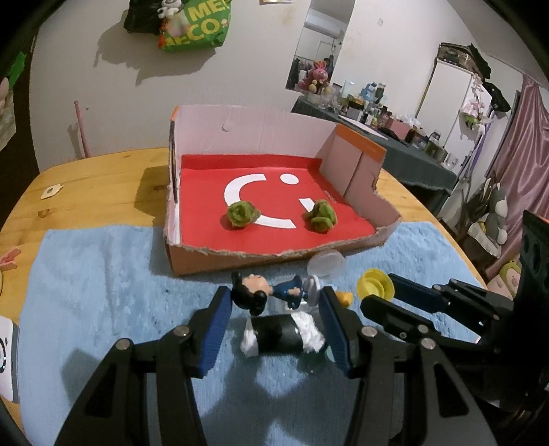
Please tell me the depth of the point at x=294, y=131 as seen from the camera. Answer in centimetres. 32.3cm.
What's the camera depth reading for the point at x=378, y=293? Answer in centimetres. 14.6cm.
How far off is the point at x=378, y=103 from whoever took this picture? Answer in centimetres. 107.6cm.
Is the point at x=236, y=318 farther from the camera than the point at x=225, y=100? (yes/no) No.
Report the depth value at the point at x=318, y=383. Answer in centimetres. 13.4cm.
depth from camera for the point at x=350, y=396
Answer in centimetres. 12.8cm.
